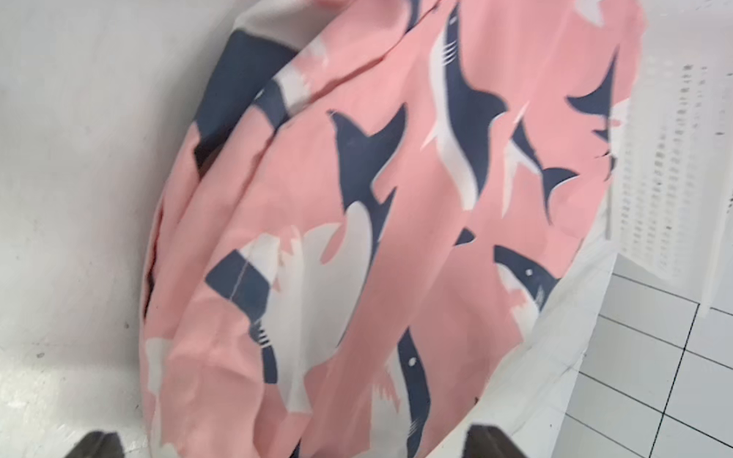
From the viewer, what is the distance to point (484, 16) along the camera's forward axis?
0.265 meters

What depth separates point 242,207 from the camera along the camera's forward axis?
0.157 meters

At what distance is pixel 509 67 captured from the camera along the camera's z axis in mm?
280

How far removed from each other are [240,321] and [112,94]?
78 mm

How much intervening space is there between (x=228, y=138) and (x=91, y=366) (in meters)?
0.089

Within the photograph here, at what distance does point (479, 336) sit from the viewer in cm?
32.3

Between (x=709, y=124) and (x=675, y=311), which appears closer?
(x=709, y=124)

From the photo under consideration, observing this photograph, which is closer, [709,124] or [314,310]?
[314,310]

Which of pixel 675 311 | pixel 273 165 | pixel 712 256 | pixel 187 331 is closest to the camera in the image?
pixel 187 331

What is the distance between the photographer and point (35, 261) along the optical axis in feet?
0.446

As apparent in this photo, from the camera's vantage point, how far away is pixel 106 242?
153 millimetres

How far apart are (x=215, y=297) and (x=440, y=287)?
175mm

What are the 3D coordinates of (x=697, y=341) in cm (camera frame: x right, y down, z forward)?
(41.1, 12.7, 75.3)

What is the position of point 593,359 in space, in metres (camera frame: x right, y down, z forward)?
(0.307, 0.166, 0.804)

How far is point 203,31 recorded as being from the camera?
0.517ft

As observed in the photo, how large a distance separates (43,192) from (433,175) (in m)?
0.182

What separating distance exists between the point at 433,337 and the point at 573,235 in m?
0.169

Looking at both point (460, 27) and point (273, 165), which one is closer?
point (273, 165)

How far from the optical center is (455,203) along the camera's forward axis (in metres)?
0.268

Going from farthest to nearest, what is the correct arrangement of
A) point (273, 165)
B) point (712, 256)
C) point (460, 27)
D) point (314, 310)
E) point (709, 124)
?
point (712, 256) > point (709, 124) > point (460, 27) > point (314, 310) > point (273, 165)

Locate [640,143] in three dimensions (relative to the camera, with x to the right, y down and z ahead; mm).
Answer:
(261, -83, 543)

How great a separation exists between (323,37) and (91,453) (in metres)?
0.140

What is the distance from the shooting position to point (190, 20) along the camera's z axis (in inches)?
5.99
